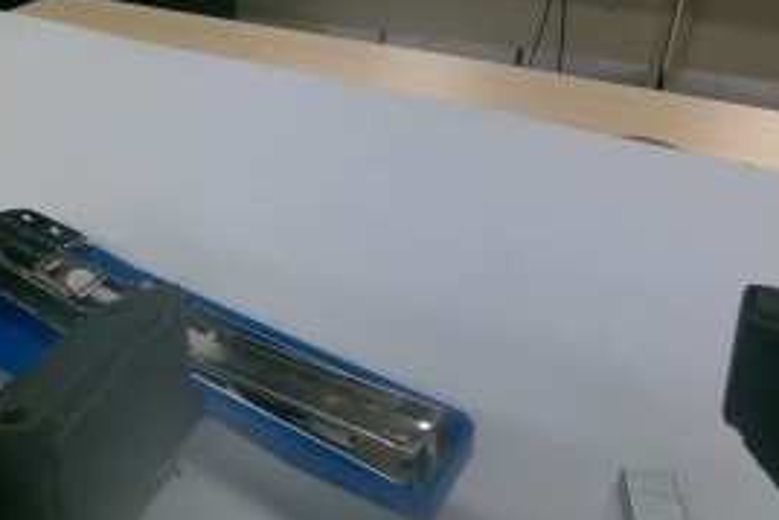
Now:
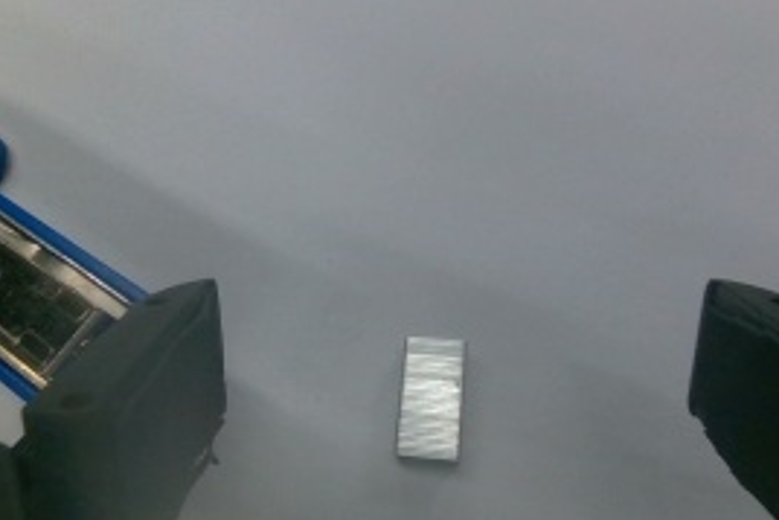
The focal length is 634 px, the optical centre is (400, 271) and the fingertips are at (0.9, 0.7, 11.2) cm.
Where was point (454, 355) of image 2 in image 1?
[665, 478]
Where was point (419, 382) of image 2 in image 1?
[644, 500]
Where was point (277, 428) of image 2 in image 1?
out of view
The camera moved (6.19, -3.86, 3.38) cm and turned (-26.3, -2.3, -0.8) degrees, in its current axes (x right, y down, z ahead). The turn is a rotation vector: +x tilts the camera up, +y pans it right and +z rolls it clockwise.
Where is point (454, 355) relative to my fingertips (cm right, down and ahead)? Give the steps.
In image 1: (665, 478)
Lens distortion: small
Corrected for the turn = (665, 478) rotated by (26.3, 2.3, 0.8) degrees = (683, 184)
Shift in x = 683 − 454 = 229 px
Pixels from centre = 683 − 400 = 283 px
Depth = (focal length × move right − pixels from centre × move ahead) / shift = (634 × 6.19 − 283 × 3.38) / 229 = (3924.46 − 956.54) / 229 = 2967.92 / 229 = 13.0 cm
Right of the camera = (x − centre x) × depth / focal length = (454 − 400) × 13.0 / 634 = 1.1 cm
Down from the camera = (y − centre y) × depth / focal length = (355 − 271) × 13.0 / 634 = 1.7 cm
From the fingertips = (right, down, depth) − fingertips = (1.1, 1.7, 13.0) − (0.9, 0.7, 11.2) = (0.2, 1.0, 1.8) cm
Between the fingers? maybe
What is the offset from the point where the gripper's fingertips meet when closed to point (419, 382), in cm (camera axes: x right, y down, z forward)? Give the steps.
In image 1: (644, 500)
Lens distortion: small
Corrected for the turn = (644, 500) rotated by (26.3, 2.3, 0.8) degrees = (658, 204)
Shift in x = 658 − 419 = 239 px
Pixels from centre = 658 − 400 = 258 px
Depth = (focal length × move right − pixels from centre × move ahead) / shift = (634 × 6.19 − 258 × 3.38) / 239 = (3924.46 − 872.04) / 239 = 3052.42 / 239 = 12.8 cm
Right of the camera = (x − centre x) × depth / focal length = (419 − 400) × 12.8 / 634 = 0.4 cm
Down from the camera = (y − centre y) × depth / focal length = (382 − 271) × 12.8 / 634 = 2.2 cm
From the fingertips = (right, down, depth) − fingertips = (0.4, 2.2, 12.8) − (0.9, 0.7, 11.2) = (-0.5, 1.5, 1.6) cm
Between the fingers? no
